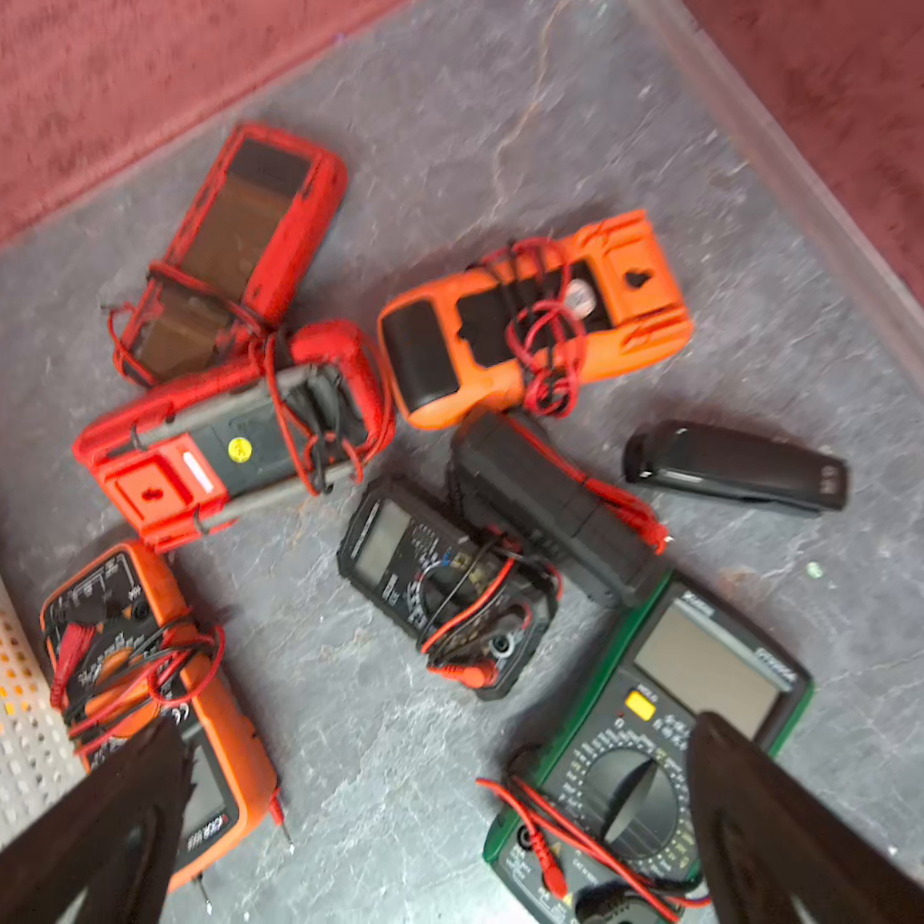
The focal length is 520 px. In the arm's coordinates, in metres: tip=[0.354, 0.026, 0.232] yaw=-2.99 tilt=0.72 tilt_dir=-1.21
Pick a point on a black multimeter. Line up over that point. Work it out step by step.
Black multimeter: at (413, 560)
Going straight down, the gripper lands at: (492, 646)
Error right in the picture ≈ -0.042 m
Error up in the picture ≈ 0.040 m
Picture right, in the arm's axes = (cos(yaw), sin(yaw)) = (cos(-2.99), sin(-2.99)) = (-0.989, -0.151)
Picture up, in the arm's axes = (-sin(yaw), cos(yaw)) = (0.151, -0.989)
Move = error right × picture right + error up × picture up = -0.042 × (-0.989, -0.151) + 0.040 × (0.151, -0.989) = (0.048, -0.033) m
New position = tip + move = (0.354, 0.026) + (0.048, -0.033) = (0.402, -0.007) m
Length of the move = √(0.048² + (-0.033)²) = 0.058 m
Lined up already (within 0.02 m)? 0.058 ≥ 0.02, so no
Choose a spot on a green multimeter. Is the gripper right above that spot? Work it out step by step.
Green multimeter: at (690, 662)
Going straight down, the gripper lands at: (492, 646)
Error right in the picture ≈ 0.098 m
Error up in the picture ≈ -0.007 m
Picture right, in the arm's axes = (cos(yaw), sin(yaw)) = (cos(-2.99), sin(-2.99)) = (-0.989, -0.151)
Picture up, in the arm's axes = (-sin(yaw), cos(yaw)) = (0.151, -0.989)
Move = error right × picture right + error up × picture up = 0.098 × (-0.989, -0.151) + (-0.007) × (0.151, -0.989) = (-0.098, -0.008) m
New position = tip + move = (0.354, 0.026) + (-0.098, -0.008) = (0.256, 0.018) m
Length of the move = √((-0.098)² + (-0.008)²) = 0.098 m
Lined up (within 0.02 m)? 0.098 ≥ 0.02, so no
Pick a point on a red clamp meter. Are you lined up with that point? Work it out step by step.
Red clamp meter: at (228, 274)
Going straight down, the gripper lands at: (492, 646)
Error right in the picture ≈ -0.163 m
Error up in the picture ≈ 0.208 m
Picture right, in the arm's axes = (cos(yaw), sin(yaw)) = (cos(-2.99), sin(-2.99)) = (-0.989, -0.151)
Picture up, in the arm's axes = (-sin(yaw), cos(yaw)) = (0.151, -0.989)
Move = error right × picture right + error up × picture up = -0.163 × (-0.989, -0.151) + 0.208 × (0.151, -0.989) = (0.193, -0.181) m
New position = tip + move = (0.354, 0.026) + (0.193, -0.181) = (0.547, -0.155) m
Length of the move = √(0.193² + (-0.181)²) = 0.265 m
Lined up (within 0.02 m)? 0.265 ≥ 0.02, so no
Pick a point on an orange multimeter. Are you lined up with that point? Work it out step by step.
Orange multimeter: at (120, 598)
Going straight down, the gripper lands at: (492, 646)
Error right in the picture ≈ -0.217 m
Error up in the picture ≈ 0.020 m
Picture right, in the arm's axes = (cos(yaw), sin(yaw)) = (cos(-2.99), sin(-2.99)) = (-0.989, -0.151)
Picture up, in the arm's axes = (-sin(yaw), cos(yaw)) = (0.151, -0.989)
Move = error right × picture right + error up × picture up = -0.217 × (-0.989, -0.151) + 0.020 × (0.151, -0.989) = (0.218, 0.013) m
New position = tip + move = (0.354, 0.026) + (0.218, 0.013) = (0.572, 0.039) m
Length of the move = √(0.218² + 0.013²) = 0.218 m
Lined up (within 0.02 m)? 0.218 ≥ 0.02, so no
